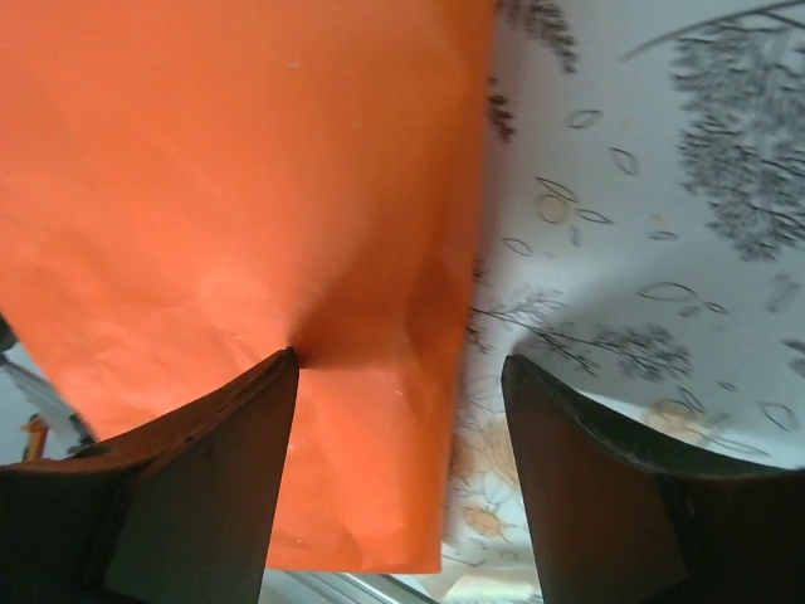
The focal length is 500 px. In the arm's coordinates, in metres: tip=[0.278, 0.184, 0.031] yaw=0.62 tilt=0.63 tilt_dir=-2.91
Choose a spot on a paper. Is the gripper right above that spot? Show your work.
Paper: at (189, 164)
Going straight down, the gripper lands at: (399, 363)
Offset right in the image ~ -0.058 m
Offset up in the image ~ 0.054 m
Image right, in the arm's axes = (cos(yaw), sin(yaw)) = (cos(0.62), sin(0.62)) = (0.814, 0.581)
Image up, in the arm's axes = (-sin(yaw), cos(yaw)) = (-0.581, 0.814)
Move = offset right * image right + offset up * image up = -0.058 * (0.814, 0.581) + 0.054 * (-0.581, 0.814) = (-0.079, 0.010) m
Target = tip + move = (0.278, 0.184) + (-0.079, 0.010) = (0.199, 0.194) m
Length of the move = sqrt((-0.079)**2 + 0.010**2) = 0.080 m
Lined up (within 0.02 m)? 0.080 >= 0.02, so no
